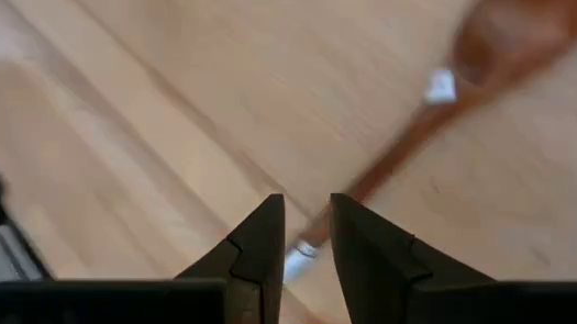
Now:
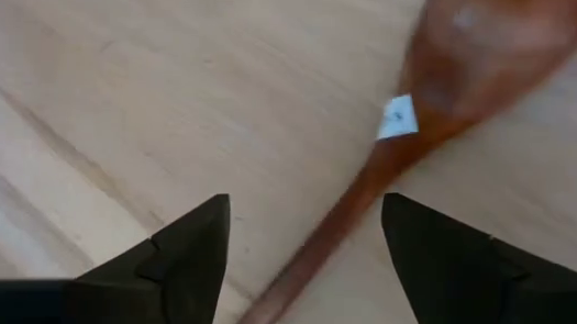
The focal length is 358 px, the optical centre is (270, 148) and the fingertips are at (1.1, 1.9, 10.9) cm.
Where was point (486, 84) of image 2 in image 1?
[507, 66]
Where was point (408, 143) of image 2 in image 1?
[446, 107]
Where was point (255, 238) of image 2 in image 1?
[318, 171]
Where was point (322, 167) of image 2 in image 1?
[380, 122]
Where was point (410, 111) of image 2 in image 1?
[451, 84]
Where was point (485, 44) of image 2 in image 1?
[510, 37]
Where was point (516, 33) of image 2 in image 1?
[533, 31]
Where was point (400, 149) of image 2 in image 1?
[440, 111]
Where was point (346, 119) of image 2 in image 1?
[403, 87]
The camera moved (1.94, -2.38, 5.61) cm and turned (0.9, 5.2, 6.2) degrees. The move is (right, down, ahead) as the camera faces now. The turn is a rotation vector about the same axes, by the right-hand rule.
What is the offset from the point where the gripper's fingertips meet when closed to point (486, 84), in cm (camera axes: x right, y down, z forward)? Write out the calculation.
Same point in image 1: (507, 66)
Lens distortion: small
Corrected for the turn = (507, 66) rotated by (-0.9, -5.2, -6.2) degrees = (453, 54)
Parallax in x = 453 - 486 = -33 px
Pixels from centre = 453 - 270 = 183 px
Depth = (focal length * move right - pixels from centre * move ahead) / parallax = (358 * 1.94 - 183 * 5.61) / (-33) = (694.52 - 1026.63) / (-33) = -332.11 / (-33) = 10.1 cm
Right of the camera = (x - centre x) * depth / focal length = (486 - 270) * 10.1 / 358 = 6.1 cm
Down from the camera = (y - centre y) * depth / focal length = (84 - 148) * 10.1 / 358 = -1.8 cm
Offset = (right, down, depth) - fingertips = (6.1, -1.8, 10.1) - (1.1, 1.9, 10.9) = (5.0, -3.7, -0.8) cm
Is that point where the fingertips would close? no
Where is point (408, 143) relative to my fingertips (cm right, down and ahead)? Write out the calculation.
Same point in image 1: (446, 107)
Lens distortion: small
Corrected for the turn = (446, 107) rotated by (-0.9, -5.2, -6.2) degrees = (402, 98)
Parallax in y = 98 - 143 = -45 px
Pixels from centre = 98 - 148 = -50 px
Depth = (focal length * move down - pixels from centre * move ahead) / parallax = (358 * (-2.38) - (-50) * 5.61) / (-45) = (-852.04 - (-280.5)) / (-45) = -571.54 / (-45) = 12.7 cm
Right of the camera = (x - centre x) * depth / focal length = (408 - 270) * 12.7 / 358 = 4.9 cm
Down from the camera = (y - centre y) * depth / focal length = (143 - 148) * 12.7 / 358 = -0.2 cm
Offset = (right, down, depth) - fingertips = (4.9, -0.2, 12.7) - (1.1, 1.9, 10.9) = (3.8, -2.1, 1.8) cm
Is that point where the fingertips would close? no
